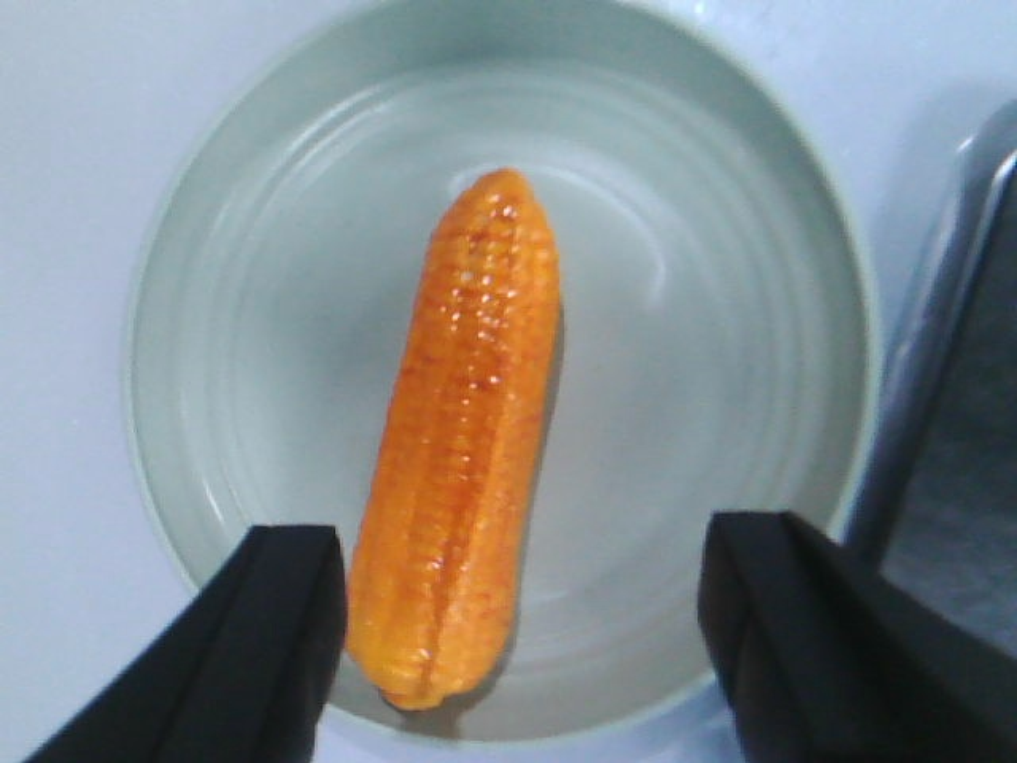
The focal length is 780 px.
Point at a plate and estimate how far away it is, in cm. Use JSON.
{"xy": [684, 318], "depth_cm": 21.9}
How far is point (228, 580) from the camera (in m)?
0.094
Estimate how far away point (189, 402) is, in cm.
22.9
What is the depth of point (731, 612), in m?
0.102
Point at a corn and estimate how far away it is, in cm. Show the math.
Pixel: (463, 461)
Opposite edges: (414, 710), (502, 169)
Size in pixels = √((502 − 414)² + (710 − 169)²) = 548 px
True size ≈ 13.6 cm
Depth = focal length × true size / size in pixels = 780 × 13.6 / 548 = 19.4 cm
